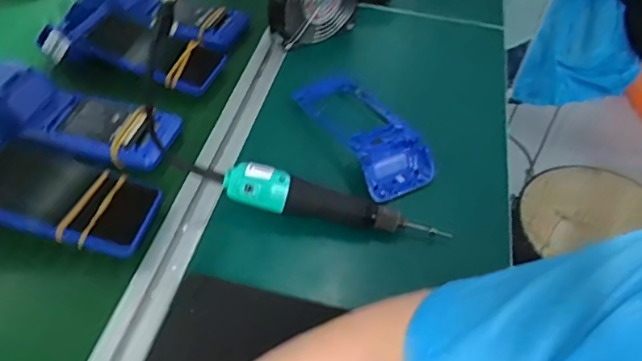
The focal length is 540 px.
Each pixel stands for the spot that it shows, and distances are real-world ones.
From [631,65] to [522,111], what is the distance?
0.31m

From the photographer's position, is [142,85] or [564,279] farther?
[142,85]

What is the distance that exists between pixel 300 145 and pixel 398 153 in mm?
113

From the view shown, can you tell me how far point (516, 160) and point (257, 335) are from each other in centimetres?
130.1

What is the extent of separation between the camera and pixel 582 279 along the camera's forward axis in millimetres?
253

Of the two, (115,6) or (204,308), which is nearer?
(204,308)

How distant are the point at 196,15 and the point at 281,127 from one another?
0.25 meters

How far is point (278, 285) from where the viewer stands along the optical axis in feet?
1.77

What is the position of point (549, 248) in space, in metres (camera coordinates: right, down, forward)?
(0.355, 0.105, 0.844)

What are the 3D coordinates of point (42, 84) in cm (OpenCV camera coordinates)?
(-30.8, -10.6, 60.1)

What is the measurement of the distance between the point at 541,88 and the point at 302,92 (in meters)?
0.66

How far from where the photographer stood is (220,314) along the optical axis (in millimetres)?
455

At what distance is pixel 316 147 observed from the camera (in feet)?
2.01

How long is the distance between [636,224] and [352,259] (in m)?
0.60

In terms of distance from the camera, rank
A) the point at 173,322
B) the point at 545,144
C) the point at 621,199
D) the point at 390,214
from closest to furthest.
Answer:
the point at 173,322 < the point at 390,214 < the point at 621,199 < the point at 545,144

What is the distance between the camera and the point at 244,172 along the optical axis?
518 millimetres

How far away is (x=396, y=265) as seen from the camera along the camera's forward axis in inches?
20.91

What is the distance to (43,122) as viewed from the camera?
0.58 m

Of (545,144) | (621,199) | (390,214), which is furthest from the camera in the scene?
(545,144)

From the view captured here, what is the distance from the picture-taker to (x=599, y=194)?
90.8 cm

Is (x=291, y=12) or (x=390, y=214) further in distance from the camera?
(x=291, y=12)

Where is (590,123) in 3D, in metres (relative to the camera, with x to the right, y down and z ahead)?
(0.758, -0.159, 1.531)

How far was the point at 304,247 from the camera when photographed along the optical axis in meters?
0.53
